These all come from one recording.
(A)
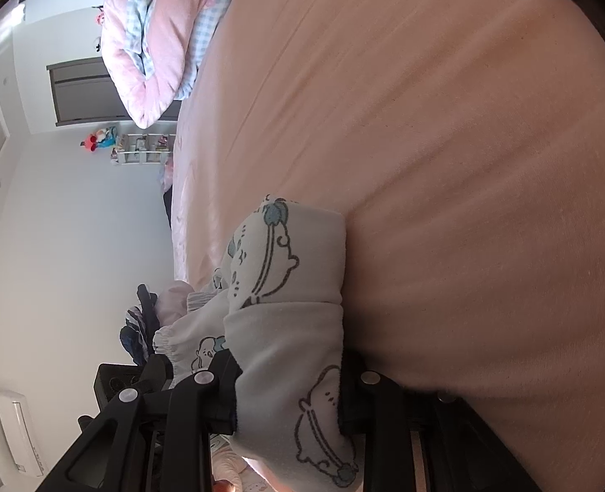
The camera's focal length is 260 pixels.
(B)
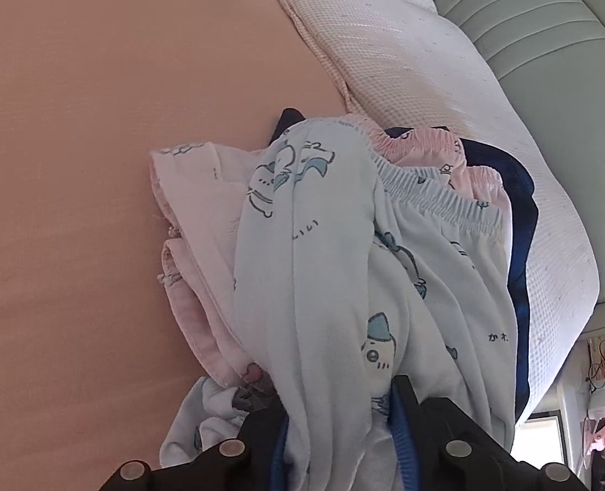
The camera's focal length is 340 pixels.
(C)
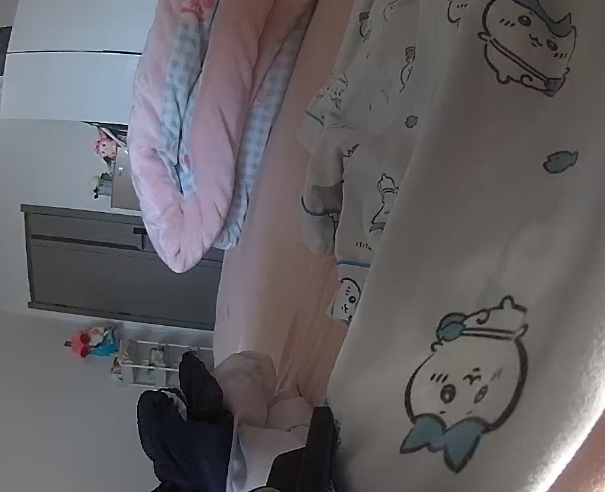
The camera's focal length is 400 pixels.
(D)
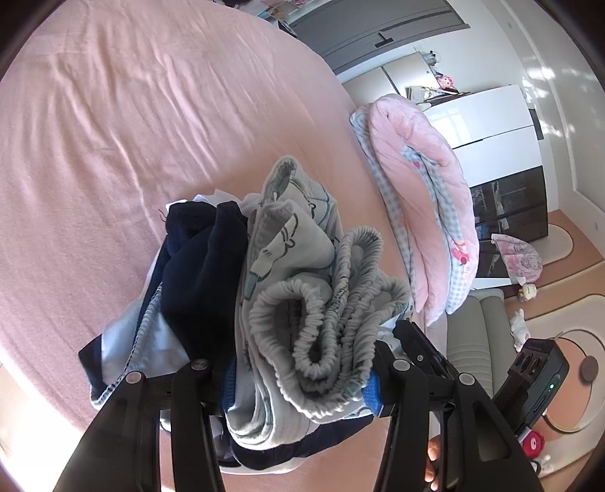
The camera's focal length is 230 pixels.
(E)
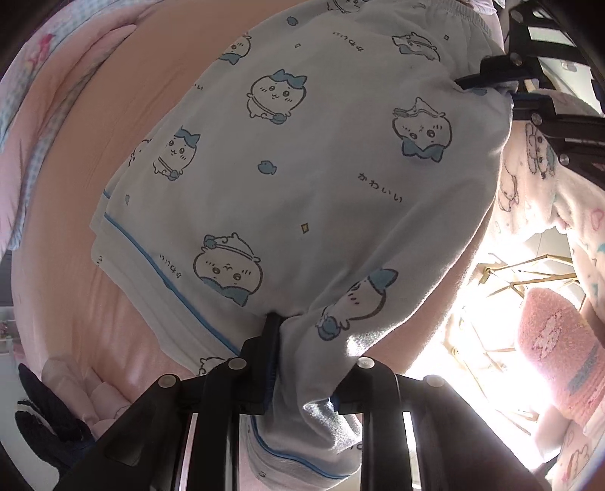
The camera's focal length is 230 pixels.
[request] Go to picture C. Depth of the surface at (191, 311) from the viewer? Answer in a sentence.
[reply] From the lens, the surface at (191, 311) is about 119.8 inches away.
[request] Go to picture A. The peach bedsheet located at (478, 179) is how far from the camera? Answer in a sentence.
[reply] The camera is separated from the peach bedsheet located at (478, 179) by 2.0 inches.
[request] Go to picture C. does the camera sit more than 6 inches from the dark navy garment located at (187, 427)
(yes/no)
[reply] yes
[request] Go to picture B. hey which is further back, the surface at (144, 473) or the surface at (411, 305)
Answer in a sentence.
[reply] Ranking the surface at (144, 473) and the surface at (411, 305) by depth, the farther comes out as the surface at (411, 305).
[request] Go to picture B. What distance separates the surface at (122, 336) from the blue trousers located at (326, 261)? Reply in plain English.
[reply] Straight-line distance, the surface at (122, 336) to the blue trousers located at (326, 261): 3.9 inches.
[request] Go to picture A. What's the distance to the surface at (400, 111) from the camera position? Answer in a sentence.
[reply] Looking through the camera, the surface at (400, 111) is about 2.8 inches away.
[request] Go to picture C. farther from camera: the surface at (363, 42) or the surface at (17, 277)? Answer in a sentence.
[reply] Of the surface at (363, 42) and the surface at (17, 277), the more distant from the viewpoint is the surface at (17, 277).
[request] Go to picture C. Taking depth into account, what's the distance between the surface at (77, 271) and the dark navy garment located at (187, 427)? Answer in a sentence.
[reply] In the real scene, the surface at (77, 271) and the dark navy garment located at (187, 427) are separated by 118.2 inches, point to point.
